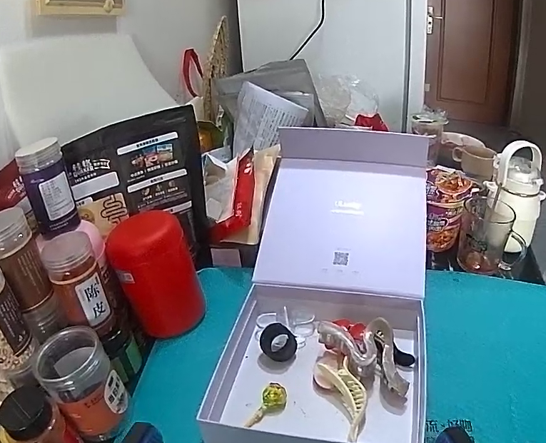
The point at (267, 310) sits 58.0 cm from the camera.
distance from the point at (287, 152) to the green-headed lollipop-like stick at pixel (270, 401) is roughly 38.2 cm
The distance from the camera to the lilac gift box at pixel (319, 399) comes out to 45.9 cm.
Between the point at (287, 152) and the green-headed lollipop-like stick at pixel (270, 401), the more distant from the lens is the point at (287, 152).
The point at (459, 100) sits 377.0 cm from the camera.
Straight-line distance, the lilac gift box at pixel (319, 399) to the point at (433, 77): 389.7 cm.
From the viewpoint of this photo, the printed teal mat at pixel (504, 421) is 40.4 cm away.
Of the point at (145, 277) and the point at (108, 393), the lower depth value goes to the point at (108, 393).
